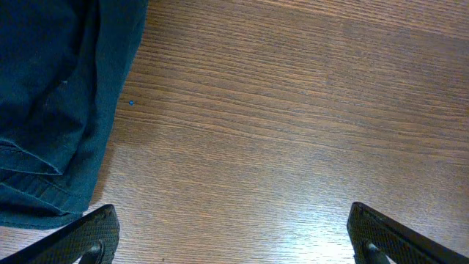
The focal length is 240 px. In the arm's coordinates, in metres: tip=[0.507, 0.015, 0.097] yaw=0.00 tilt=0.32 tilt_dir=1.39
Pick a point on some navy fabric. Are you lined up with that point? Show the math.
Navy fabric: at (51, 95)
Spot straight below the gripper: (226, 155)
Gap right in the image: about -0.101 m
Gap up in the image: about 0.047 m
Image right, in the arm's axes = (cos(yaw), sin(yaw)) = (cos(0.00), sin(0.00)) = (1.000, 0.000)
Image up, in the arm's axes = (-sin(yaw), cos(yaw)) = (0.000, 1.000)
Move = gap right * image right + gap up * image up = -0.101 * (1.000, 0.000) + 0.047 * (0.000, 1.000) = (-0.101, 0.047) m
Target = tip + move = (0.507, 0.015) + (-0.101, 0.047) = (0.406, 0.062) m
Length of the move = sqrt((-0.101)^2 + 0.047^2) = 0.111 m
Lined up (within 0.02 m)? 0.111 >= 0.02, so no
